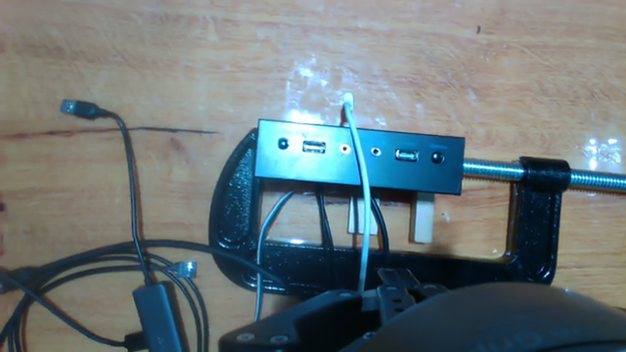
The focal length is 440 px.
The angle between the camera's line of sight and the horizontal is 87°.
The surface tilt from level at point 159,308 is 5°.
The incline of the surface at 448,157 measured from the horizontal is 3°.
